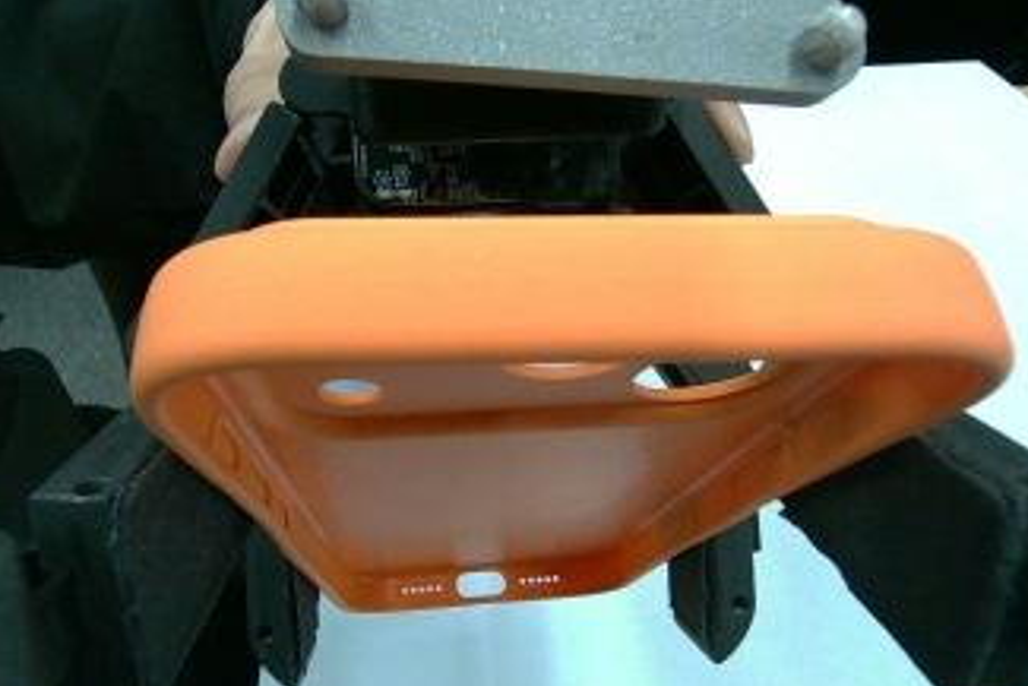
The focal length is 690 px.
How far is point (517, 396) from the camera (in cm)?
7.2
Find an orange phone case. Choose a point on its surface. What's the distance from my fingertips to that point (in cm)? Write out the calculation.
Where the fingertips would meet: pixel (514, 400), depth ≈ 11.2 cm
Orange phone case: pixel (409, 501), depth ≈ 9.9 cm
Ahead = object depth - fingertip depth = 9.9 - 11.2 = -1.3 cm
Right of the fingertips ≈ -1.6 cm
Down from the fingertips ≈ 1.4 cm
Distance = sqrt(ahead^2 + right^2 + down^2) = sqrt((-1.3)^2 + (-1.6)^2 + 1.4^2) = 2.5 cm
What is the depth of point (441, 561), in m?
0.163
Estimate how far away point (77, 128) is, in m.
0.277
